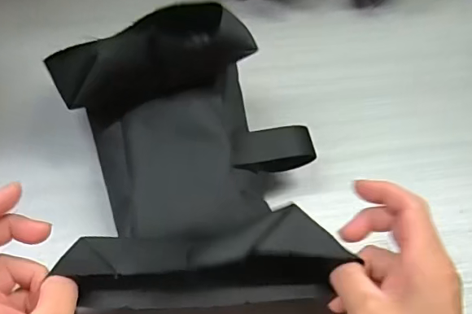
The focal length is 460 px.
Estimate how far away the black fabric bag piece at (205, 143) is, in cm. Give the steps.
Opposite edges: (58, 261), (361, 261)
Real span ≈ 20.4 cm
Span in pixels = 361 - 58 = 303 px
Depth = focal length · real span / span in pixels = 460 · 20.4 / 303 = 31.0 cm
